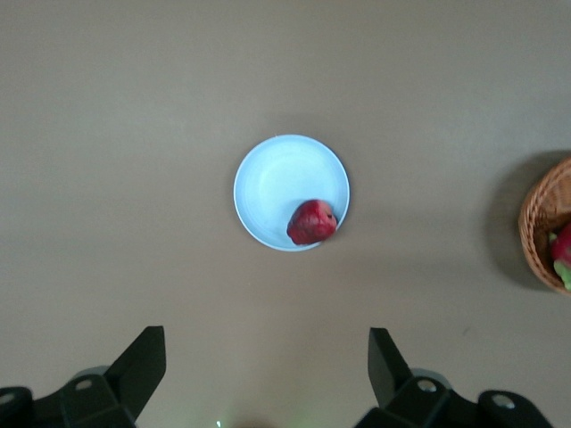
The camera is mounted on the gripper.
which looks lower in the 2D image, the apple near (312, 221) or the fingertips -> the fingertips
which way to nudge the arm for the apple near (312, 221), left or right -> right
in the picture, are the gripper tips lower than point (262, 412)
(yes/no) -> no
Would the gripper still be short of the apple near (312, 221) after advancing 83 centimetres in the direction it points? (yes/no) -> no
